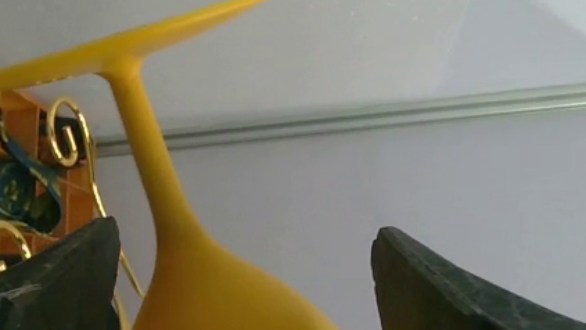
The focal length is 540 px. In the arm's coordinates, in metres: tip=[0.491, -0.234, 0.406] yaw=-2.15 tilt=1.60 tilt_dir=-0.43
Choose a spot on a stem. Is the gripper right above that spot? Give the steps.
Stem: pixel (176, 222)
Going straight down, the gripper lands at: (196, 237)
Offset right in the picture ≈ -0.008 m
Offset up in the picture ≈ -0.001 m
Picture right, in the arm's axes = (cos(yaw), sin(yaw)) = (cos(-2.15), sin(-2.15)) = (-0.547, -0.837)
Picture up, in the arm's axes = (-sin(yaw), cos(yaw)) = (0.837, -0.547)
Move = offset right × picture right + offset up × picture up = -0.008 × (-0.547, -0.837) + (-0.001) × (0.837, -0.547) = (0.004, 0.007) m
Goal = tip + move = (0.491, -0.234) + (0.004, 0.007) = (0.495, -0.227) m
Distance to move = √(0.004² + 0.007²) = 0.008 m
Lined up (within 0.02 m)? 0.008 < 0.02, so yes
